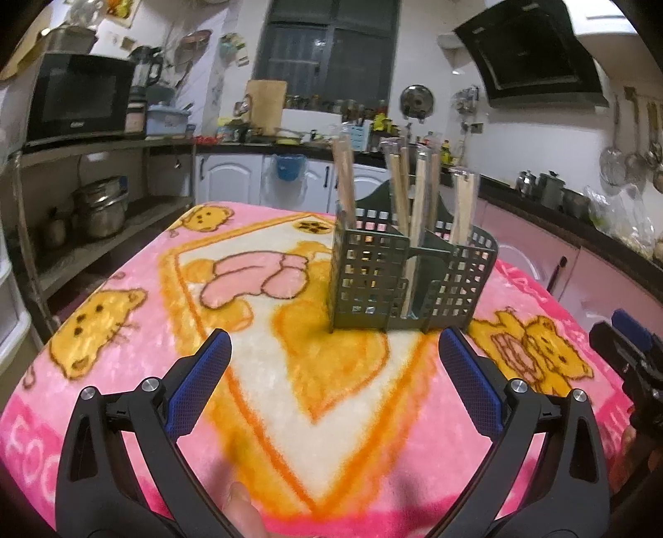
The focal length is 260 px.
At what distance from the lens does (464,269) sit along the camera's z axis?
245 mm

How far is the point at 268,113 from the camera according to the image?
1.665 metres

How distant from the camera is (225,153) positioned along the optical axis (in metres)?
1.310

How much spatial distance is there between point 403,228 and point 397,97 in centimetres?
199.6

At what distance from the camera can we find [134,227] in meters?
0.816

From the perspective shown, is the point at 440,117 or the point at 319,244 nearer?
the point at 319,244

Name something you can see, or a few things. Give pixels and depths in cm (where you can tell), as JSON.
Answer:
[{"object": "microwave", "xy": [79, 99]}, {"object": "dark green slotted utensil caddy", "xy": [408, 277], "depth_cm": 26.4}, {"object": "pink cartoon blanket", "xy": [249, 331], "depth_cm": 23.8}]

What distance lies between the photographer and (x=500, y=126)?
3.875 feet

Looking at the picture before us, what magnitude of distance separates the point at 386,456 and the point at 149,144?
1.227 m

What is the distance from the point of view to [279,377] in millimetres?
194

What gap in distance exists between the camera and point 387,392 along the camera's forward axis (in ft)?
0.628

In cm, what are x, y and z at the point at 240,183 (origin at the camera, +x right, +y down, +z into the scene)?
(-53.5, -47.7, 139.5)

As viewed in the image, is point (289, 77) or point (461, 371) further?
point (289, 77)

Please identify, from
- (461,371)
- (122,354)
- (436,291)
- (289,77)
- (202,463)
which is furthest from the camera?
(289,77)

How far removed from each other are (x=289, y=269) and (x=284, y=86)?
1.891m

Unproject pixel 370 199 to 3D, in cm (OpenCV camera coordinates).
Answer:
(4.4, -7.3, 28.2)

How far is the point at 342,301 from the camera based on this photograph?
248 millimetres

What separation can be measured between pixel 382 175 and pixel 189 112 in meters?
1.210
